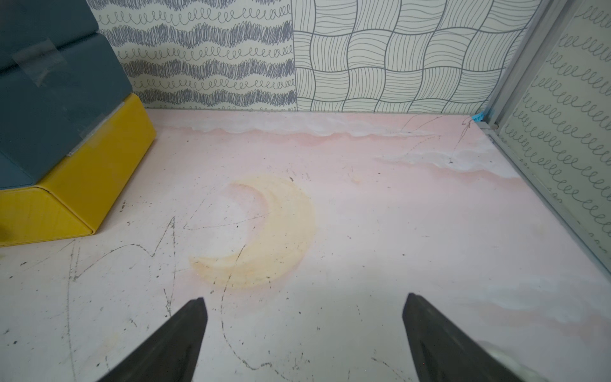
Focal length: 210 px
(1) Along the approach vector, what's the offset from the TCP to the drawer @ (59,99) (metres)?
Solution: 0.168
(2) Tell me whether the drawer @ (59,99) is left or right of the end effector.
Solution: left
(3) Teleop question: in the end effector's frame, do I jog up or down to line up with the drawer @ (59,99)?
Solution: up
